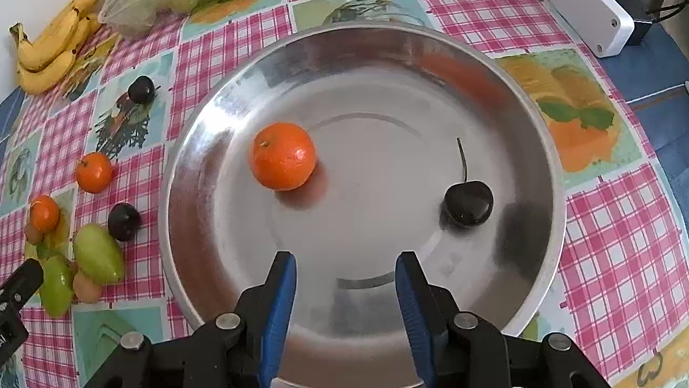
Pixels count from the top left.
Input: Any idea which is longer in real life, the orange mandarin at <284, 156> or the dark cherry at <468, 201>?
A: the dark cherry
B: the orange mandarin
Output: B
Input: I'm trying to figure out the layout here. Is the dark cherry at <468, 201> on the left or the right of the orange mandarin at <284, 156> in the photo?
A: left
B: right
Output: B
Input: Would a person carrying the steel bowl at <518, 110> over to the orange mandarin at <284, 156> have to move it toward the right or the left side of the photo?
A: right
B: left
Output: B
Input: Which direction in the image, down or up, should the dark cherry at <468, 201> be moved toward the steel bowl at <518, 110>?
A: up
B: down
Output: A
